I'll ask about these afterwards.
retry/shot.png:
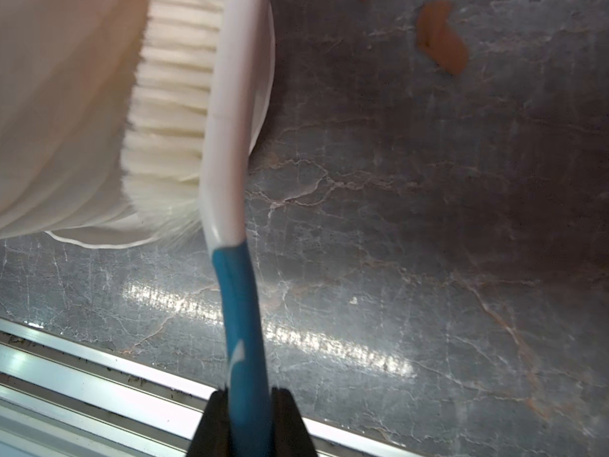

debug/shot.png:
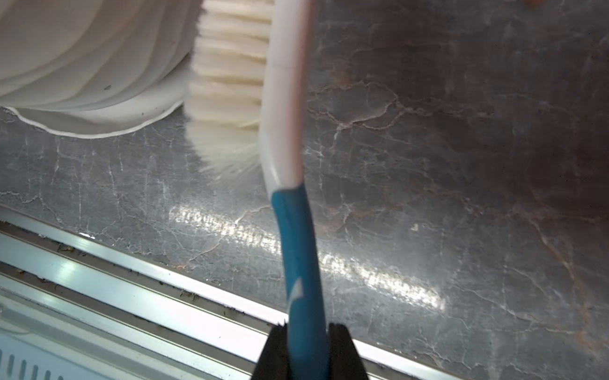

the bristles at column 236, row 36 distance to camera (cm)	9
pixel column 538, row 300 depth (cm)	19
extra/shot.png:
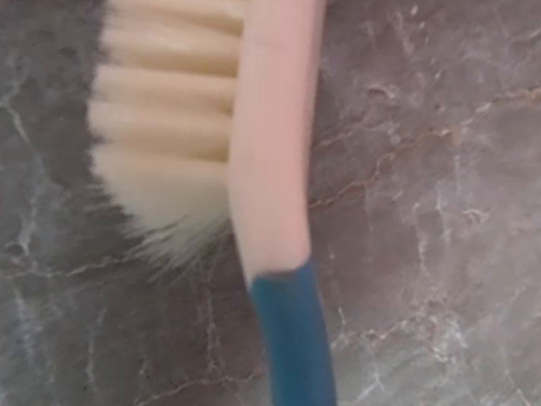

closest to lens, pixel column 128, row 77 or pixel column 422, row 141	pixel column 128, row 77
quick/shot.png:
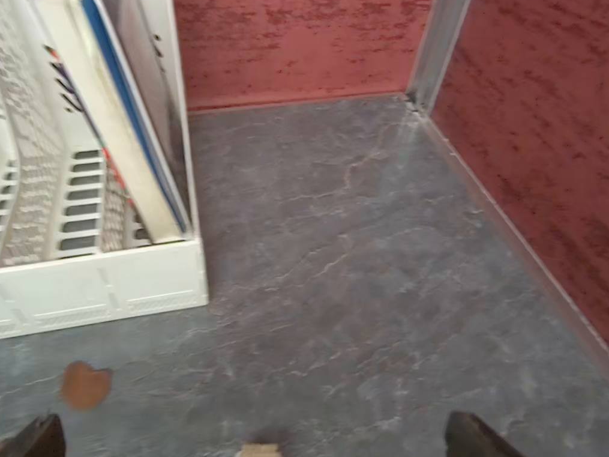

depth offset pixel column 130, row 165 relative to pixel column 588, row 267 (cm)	-13
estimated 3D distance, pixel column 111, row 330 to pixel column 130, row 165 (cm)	15
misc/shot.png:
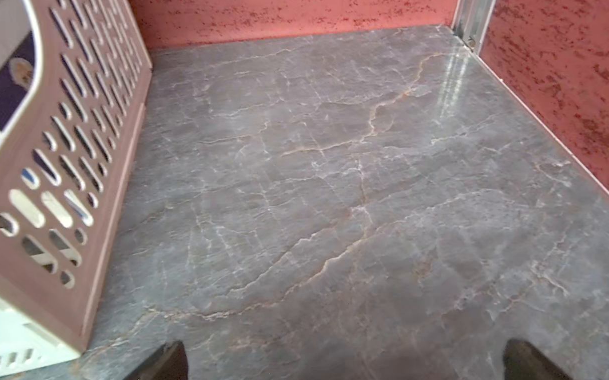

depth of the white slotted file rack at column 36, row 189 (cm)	17
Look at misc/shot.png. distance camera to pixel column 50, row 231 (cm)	19
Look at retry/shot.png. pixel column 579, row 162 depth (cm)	21
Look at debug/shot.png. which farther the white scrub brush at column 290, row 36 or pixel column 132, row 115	pixel column 132, row 115
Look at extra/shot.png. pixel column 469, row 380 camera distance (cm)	15
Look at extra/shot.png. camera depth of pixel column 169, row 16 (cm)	10
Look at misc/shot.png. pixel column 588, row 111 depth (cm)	29
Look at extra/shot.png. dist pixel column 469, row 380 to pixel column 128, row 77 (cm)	11
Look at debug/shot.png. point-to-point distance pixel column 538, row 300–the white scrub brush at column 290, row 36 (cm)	21
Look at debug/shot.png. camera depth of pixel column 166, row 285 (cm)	23
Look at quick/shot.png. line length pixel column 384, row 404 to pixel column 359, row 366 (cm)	3
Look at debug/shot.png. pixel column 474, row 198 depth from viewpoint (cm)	19
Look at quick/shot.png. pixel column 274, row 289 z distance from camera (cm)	41
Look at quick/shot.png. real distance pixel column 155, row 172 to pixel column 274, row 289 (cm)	16
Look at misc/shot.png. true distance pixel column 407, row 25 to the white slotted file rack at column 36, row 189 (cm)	43
